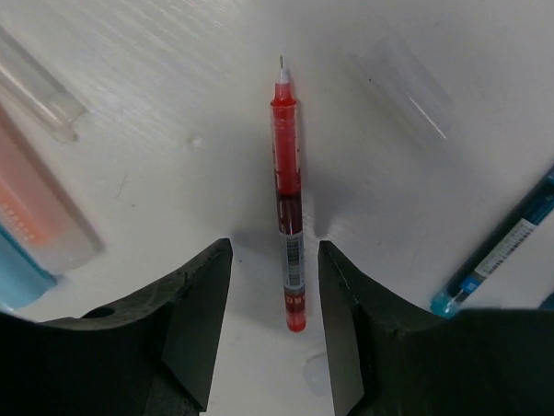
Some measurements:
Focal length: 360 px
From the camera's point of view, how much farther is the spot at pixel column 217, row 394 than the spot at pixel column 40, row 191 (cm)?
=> approx. 7.6 centimeters
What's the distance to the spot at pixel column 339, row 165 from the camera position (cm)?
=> approx. 13.7 centimeters
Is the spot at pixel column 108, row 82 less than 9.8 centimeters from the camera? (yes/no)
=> no
